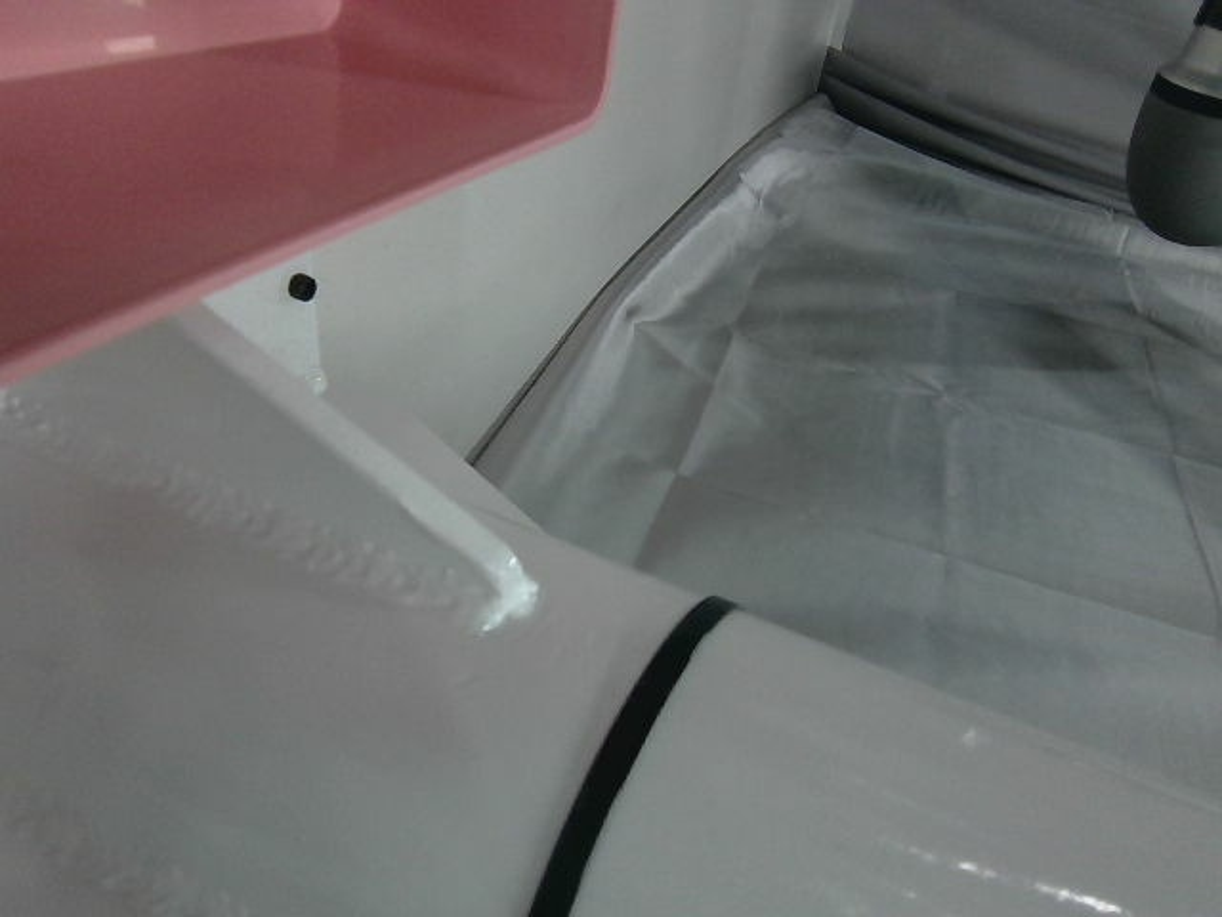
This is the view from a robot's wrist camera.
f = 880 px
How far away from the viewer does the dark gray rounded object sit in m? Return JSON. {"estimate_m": 0.697}
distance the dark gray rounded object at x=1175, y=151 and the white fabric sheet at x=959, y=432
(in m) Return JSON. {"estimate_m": 0.284}
